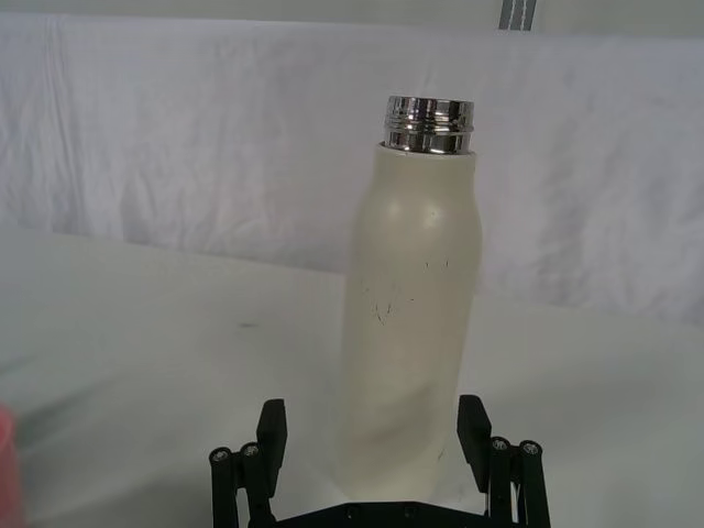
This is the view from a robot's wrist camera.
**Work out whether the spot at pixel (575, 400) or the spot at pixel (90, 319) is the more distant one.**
That would be the spot at pixel (90, 319).

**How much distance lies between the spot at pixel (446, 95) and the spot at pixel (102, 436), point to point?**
Around 498 mm, point to point.

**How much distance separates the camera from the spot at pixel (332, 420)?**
The spot at pixel (332, 420) sits about 332 mm away.

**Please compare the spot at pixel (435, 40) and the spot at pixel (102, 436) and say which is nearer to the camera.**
Should be the spot at pixel (102, 436).

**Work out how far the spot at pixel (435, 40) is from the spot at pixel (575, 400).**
It comes to 426 mm.

